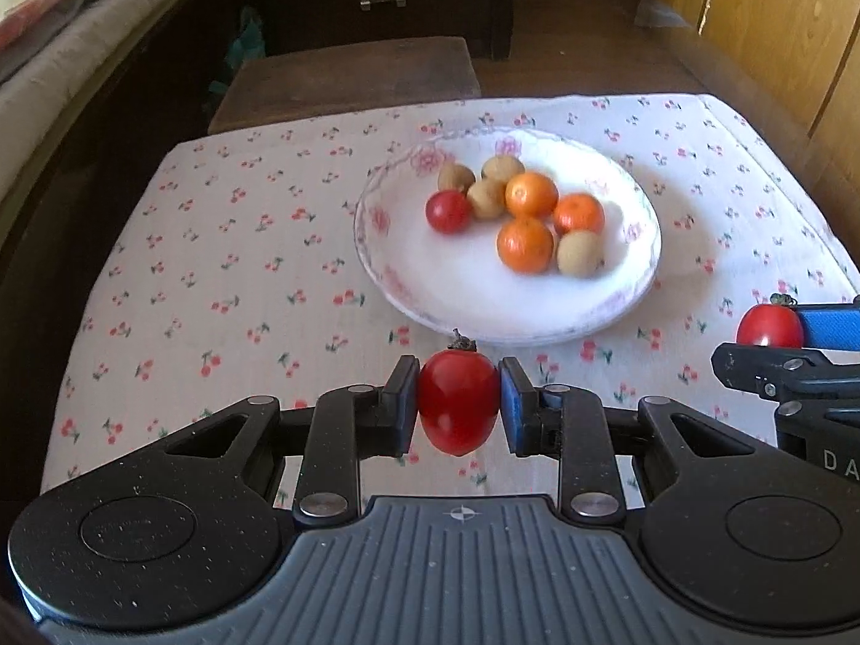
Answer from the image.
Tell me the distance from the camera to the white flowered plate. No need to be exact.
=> 26 centimeters
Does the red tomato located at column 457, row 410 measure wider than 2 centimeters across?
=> yes
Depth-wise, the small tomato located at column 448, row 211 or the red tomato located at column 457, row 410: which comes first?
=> the red tomato
